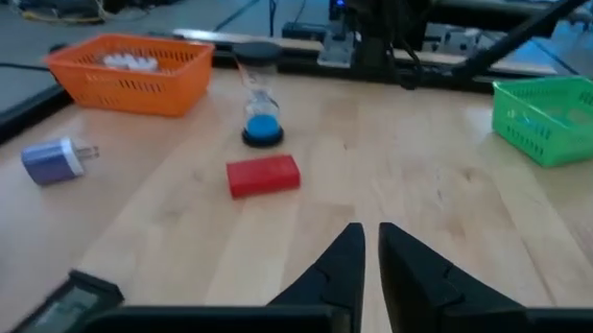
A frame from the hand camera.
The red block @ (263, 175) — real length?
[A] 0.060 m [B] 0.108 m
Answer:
A
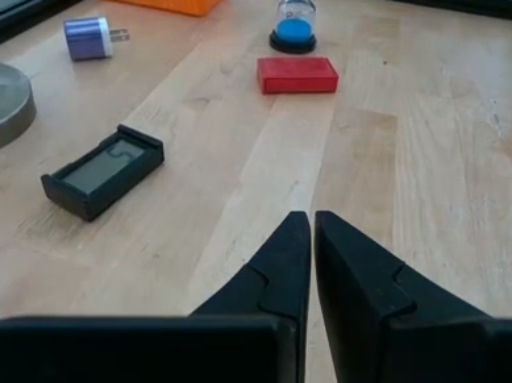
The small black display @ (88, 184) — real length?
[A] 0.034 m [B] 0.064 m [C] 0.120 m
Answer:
B
